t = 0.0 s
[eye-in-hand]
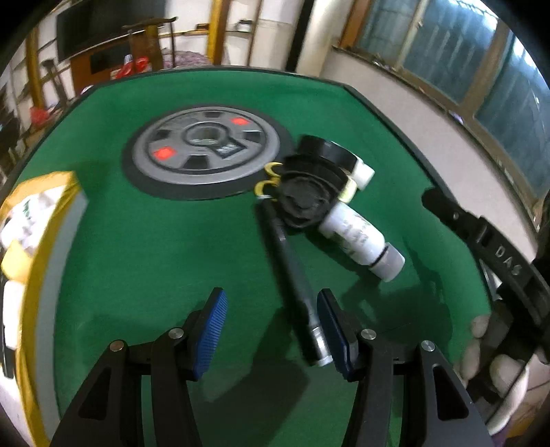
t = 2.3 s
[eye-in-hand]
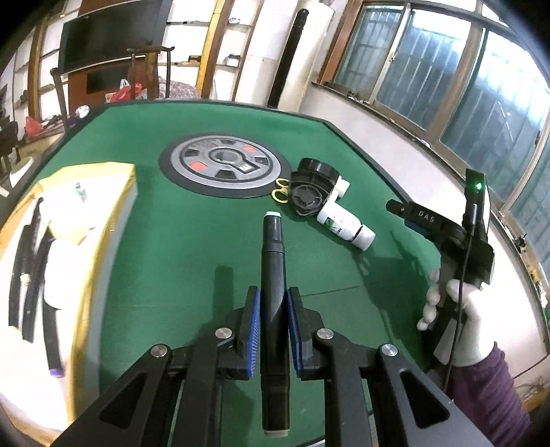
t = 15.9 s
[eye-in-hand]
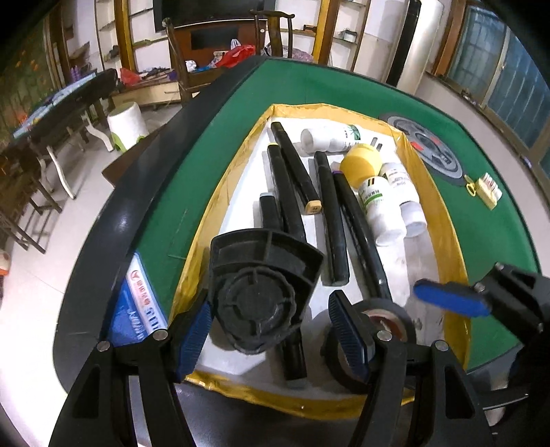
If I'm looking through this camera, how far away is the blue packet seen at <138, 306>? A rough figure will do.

approximately 13 cm

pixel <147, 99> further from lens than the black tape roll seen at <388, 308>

yes

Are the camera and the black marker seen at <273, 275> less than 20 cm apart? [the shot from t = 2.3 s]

yes

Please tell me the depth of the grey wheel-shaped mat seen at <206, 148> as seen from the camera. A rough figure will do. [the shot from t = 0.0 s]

approximately 23 cm

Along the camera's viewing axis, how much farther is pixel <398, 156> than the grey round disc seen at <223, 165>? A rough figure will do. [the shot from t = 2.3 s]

approximately 75 cm

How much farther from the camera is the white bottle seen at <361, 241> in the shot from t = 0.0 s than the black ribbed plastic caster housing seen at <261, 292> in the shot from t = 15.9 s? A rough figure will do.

5 cm

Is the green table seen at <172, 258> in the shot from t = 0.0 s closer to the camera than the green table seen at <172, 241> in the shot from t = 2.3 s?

yes

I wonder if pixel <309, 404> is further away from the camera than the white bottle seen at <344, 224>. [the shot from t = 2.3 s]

no

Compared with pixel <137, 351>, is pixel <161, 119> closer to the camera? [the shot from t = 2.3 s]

no

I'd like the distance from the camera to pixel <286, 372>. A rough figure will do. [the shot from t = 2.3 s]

approximately 9 cm

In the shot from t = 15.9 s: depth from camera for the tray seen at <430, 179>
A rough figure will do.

approximately 17 cm

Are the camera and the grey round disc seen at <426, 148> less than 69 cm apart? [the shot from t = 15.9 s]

yes

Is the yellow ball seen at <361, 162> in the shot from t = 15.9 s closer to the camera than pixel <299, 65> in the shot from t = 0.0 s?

yes

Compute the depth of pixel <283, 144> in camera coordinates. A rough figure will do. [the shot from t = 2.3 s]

approximately 46 cm

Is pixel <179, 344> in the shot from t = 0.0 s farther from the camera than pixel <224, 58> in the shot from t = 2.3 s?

no

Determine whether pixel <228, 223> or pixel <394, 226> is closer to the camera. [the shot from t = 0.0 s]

pixel <228, 223>

